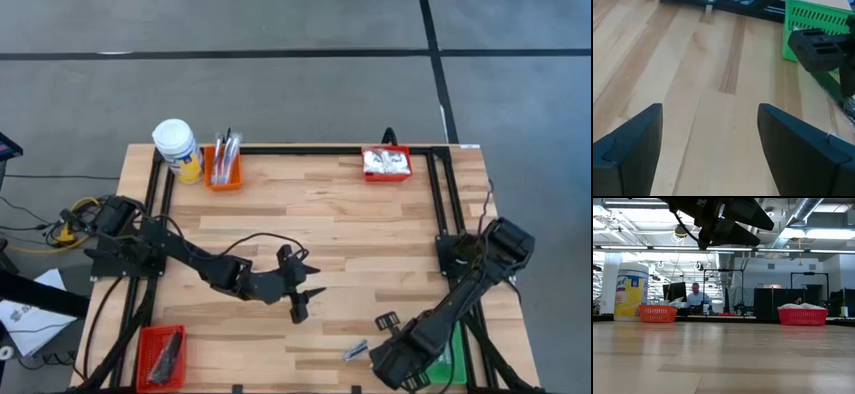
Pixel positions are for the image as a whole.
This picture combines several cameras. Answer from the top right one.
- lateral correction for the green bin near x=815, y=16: right by 0.208 metres
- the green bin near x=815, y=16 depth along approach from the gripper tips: 0.339 metres
